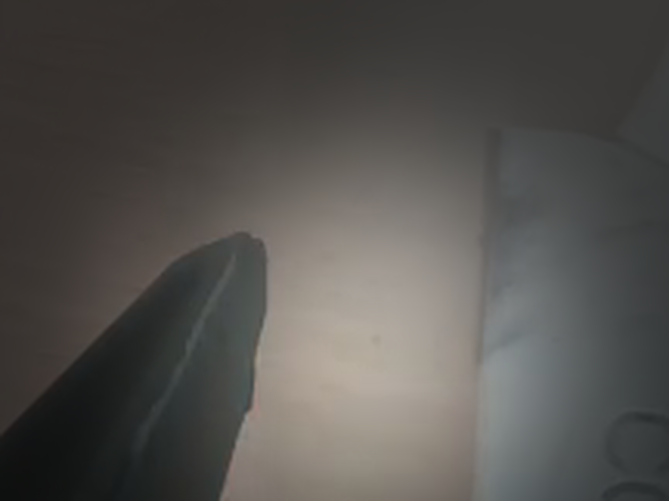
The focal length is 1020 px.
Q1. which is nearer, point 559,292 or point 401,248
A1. point 559,292

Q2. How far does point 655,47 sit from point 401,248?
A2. 4.9 cm

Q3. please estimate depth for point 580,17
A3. 15.1 cm

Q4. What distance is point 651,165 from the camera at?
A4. 12.7 cm

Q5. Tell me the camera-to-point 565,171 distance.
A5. 13.0 cm

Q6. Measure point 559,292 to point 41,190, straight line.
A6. 8.2 cm

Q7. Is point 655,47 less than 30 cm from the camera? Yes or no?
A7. yes

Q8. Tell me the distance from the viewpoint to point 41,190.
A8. 16.6 cm

